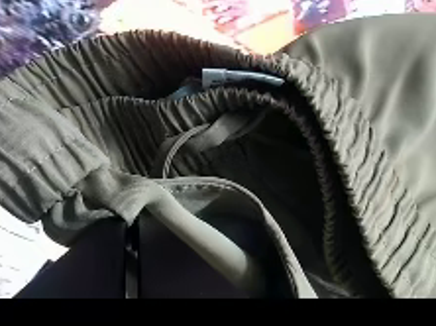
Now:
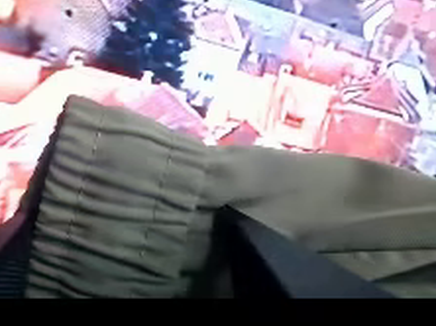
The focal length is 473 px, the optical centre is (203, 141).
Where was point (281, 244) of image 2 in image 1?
on the gripper
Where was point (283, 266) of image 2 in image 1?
on the gripper
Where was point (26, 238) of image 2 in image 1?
on the gripper
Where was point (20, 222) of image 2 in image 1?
on the gripper
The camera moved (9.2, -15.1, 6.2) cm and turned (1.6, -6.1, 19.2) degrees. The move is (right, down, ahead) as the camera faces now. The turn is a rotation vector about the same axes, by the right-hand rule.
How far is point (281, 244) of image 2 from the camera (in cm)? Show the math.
Match in image 1: it moves with the camera, so can't triangulate
Estimated depth ≈ 13.1 cm
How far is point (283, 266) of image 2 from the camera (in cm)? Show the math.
Match in image 1: it moves with the camera, so can't triangulate
Estimated depth ≈ 11.9 cm
